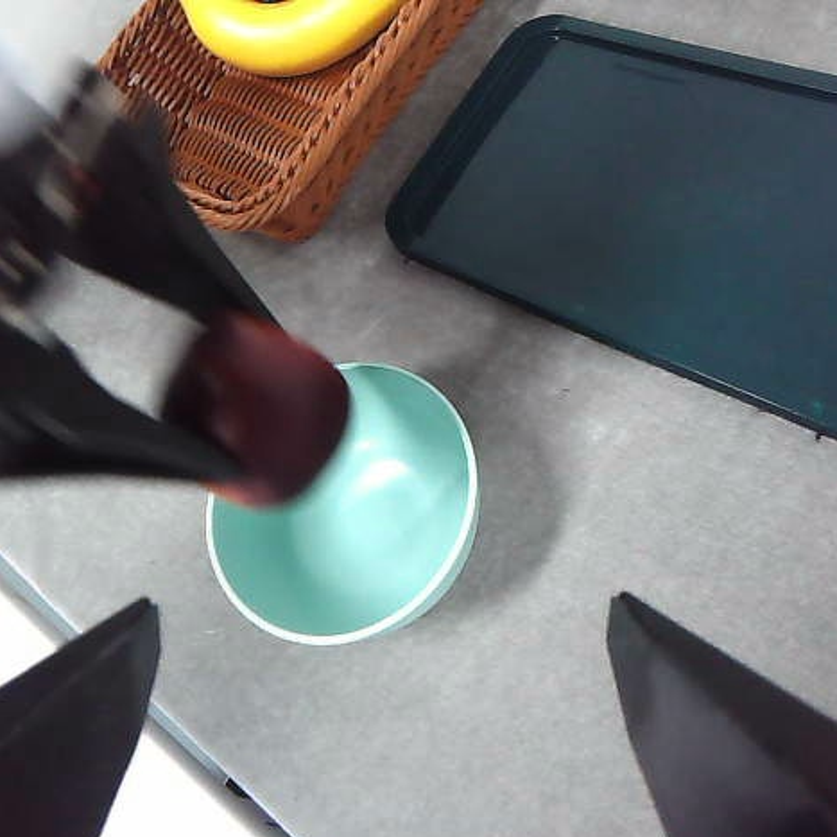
Tell me the gap between the fingertips and the tray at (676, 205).
Answer:
Approx. 12.9 inches.
distance left right from fingers to the plum?
Answer:
1.4 inches to the left.
How much more forward travel do the fingers need to be level with the plum?
Answer:
Approx. 4.7 inches.
Camera-to-basket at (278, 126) range?
Answer:
Approx. 19.7 inches.
